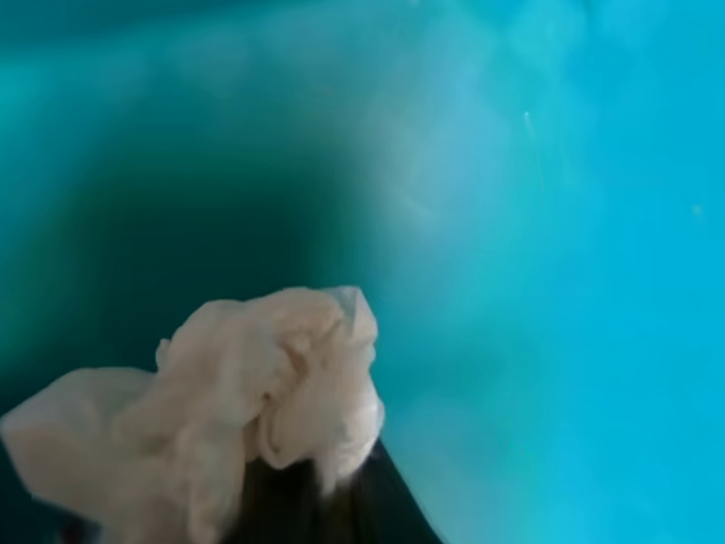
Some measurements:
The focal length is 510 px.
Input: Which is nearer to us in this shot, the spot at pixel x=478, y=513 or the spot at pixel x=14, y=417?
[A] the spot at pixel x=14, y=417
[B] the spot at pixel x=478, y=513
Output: [A] the spot at pixel x=14, y=417
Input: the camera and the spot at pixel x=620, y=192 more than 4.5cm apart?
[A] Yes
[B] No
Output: [A] Yes
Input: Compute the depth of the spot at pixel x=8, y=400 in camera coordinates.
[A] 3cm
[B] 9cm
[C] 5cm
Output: [B] 9cm
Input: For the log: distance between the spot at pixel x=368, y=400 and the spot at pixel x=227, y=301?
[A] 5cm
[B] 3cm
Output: [B] 3cm
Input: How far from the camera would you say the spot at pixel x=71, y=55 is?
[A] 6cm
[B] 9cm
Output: [B] 9cm
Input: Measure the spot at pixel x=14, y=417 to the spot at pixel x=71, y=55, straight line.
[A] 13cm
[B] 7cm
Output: [B] 7cm
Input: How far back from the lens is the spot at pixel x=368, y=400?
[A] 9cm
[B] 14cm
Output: [A] 9cm
